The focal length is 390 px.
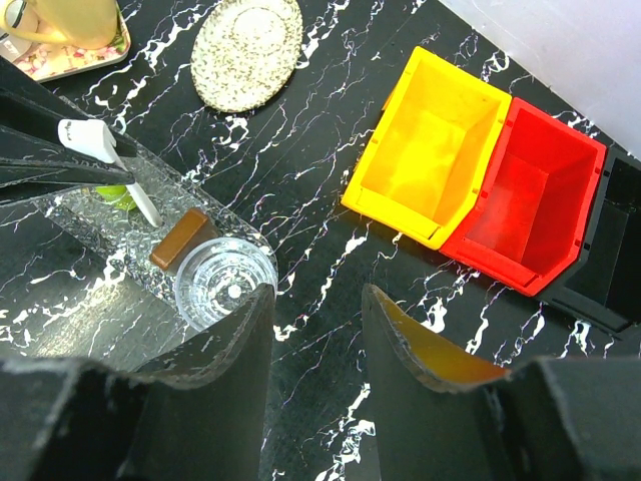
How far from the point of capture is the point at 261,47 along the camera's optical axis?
467mm

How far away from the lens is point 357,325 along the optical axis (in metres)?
0.430

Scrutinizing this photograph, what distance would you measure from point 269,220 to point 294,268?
0.059 m

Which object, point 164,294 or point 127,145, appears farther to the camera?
point 164,294

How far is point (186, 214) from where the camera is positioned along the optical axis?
0.342m

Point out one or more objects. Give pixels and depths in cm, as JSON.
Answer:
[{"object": "red bin", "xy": [526, 205], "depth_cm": 48.7}, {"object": "brownish-orange tube", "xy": [180, 238], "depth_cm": 33.6}, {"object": "tray", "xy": [80, 215], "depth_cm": 39.3}, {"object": "lime green tube", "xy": [118, 196], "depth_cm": 34.7}, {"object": "yellow bin", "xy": [431, 150], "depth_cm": 48.2}, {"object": "toothbrush", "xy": [102, 141], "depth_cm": 20.7}]

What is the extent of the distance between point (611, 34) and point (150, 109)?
0.522 m

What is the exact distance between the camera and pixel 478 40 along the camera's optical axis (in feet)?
1.723

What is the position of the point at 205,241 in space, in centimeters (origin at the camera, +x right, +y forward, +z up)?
(-10.9, 35.9, 0.3)

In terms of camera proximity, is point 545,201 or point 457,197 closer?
point 457,197

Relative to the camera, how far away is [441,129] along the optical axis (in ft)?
1.606

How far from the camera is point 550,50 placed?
487 millimetres

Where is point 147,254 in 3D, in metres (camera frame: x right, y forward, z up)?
(-0.179, 0.395, -0.009)

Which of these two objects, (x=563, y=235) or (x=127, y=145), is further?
(x=563, y=235)

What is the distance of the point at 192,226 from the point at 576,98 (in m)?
0.515

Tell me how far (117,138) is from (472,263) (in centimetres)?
35.6

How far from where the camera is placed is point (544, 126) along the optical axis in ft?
1.410

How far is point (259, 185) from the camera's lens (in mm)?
442
